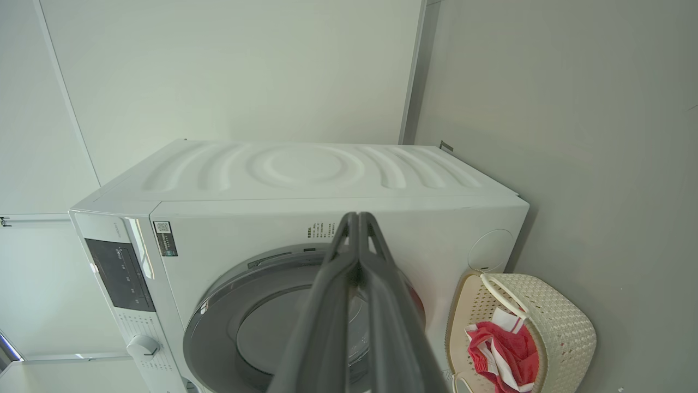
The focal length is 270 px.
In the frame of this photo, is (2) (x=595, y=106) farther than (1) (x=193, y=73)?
No

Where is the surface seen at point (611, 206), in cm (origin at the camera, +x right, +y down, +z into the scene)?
(33.5, 1.6, 32.7)

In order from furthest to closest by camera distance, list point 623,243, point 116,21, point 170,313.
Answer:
point 116,21 → point 170,313 → point 623,243

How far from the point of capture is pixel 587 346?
33.4cm

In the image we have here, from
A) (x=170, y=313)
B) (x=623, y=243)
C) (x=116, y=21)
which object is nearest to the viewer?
(x=623, y=243)

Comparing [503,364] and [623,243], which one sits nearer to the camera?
[623,243]

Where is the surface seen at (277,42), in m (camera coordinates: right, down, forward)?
(-0.178, -0.386, 0.679)

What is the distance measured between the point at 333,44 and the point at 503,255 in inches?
25.35

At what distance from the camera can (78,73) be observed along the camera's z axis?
0.628 m

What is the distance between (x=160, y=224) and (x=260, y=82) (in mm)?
504

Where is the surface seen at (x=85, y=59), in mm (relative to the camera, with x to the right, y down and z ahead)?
(-635, -325, 619)

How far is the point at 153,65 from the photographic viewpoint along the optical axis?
646 mm

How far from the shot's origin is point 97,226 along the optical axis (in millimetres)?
325

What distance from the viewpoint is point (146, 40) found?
626 millimetres

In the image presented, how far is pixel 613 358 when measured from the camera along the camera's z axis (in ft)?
1.069

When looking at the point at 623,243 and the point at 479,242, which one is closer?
the point at 623,243

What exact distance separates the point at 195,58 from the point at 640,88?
32.70 inches

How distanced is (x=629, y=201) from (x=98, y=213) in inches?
25.16

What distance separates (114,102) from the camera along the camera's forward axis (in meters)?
0.659

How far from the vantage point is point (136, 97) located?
0.665 metres

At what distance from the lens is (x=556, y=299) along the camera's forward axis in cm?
37.3

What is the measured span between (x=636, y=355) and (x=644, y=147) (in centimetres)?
25.1

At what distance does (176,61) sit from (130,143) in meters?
0.253
